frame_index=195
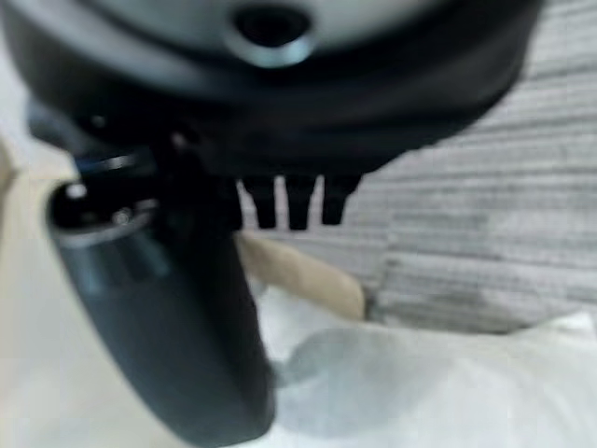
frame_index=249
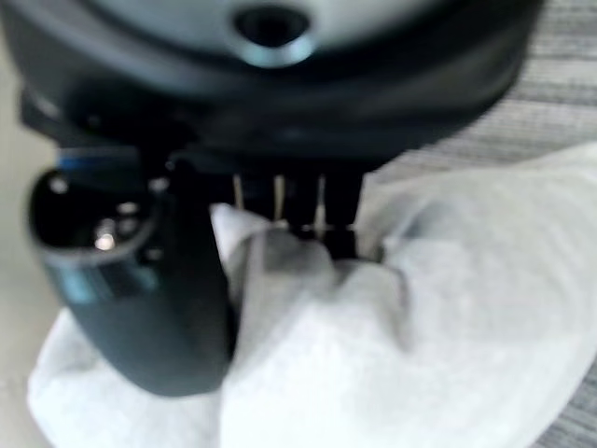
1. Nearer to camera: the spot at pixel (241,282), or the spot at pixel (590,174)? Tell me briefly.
The spot at pixel (241,282).
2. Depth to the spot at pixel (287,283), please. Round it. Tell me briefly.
Estimated at 4 in.
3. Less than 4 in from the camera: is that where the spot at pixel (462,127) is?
yes
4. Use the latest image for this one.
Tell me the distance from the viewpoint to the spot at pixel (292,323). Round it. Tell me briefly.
About 3 in.
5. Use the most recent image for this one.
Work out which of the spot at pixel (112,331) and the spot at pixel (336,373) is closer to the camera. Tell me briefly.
Pretty sure it's the spot at pixel (112,331).
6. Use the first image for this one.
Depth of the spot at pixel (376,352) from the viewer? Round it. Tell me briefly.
It's roughly 7 in from the lens.
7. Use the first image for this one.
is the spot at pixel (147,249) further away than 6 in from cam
no
